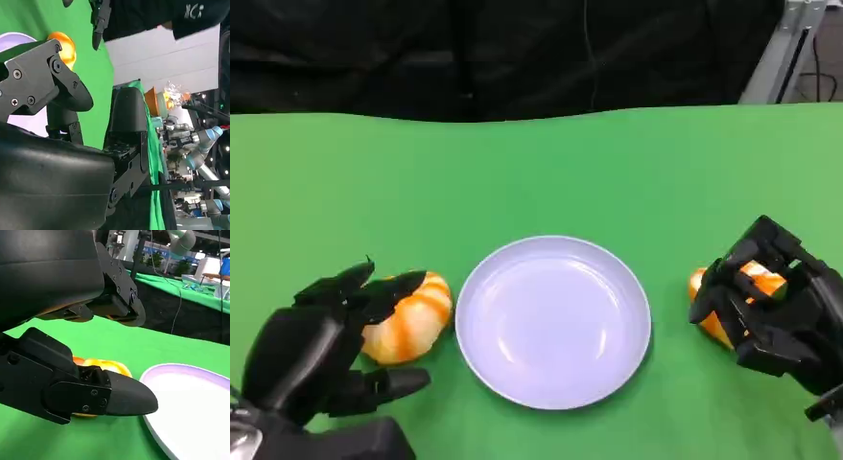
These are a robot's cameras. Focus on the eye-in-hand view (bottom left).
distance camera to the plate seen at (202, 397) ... 27.2 cm
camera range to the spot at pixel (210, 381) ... 29.7 cm
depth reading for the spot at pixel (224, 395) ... 28.0 cm
